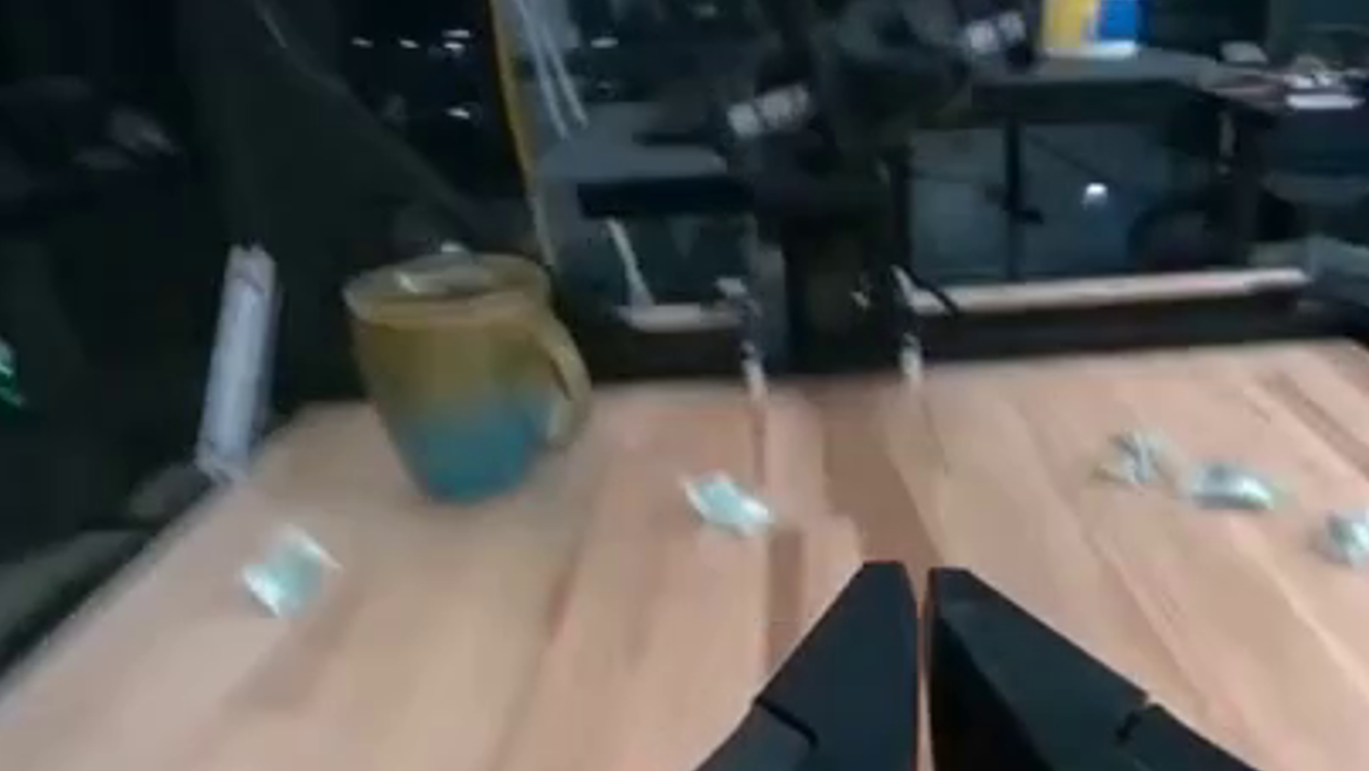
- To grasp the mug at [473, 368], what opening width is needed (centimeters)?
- approximately 10.4 cm
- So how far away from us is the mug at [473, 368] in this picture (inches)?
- approximately 21.7 in
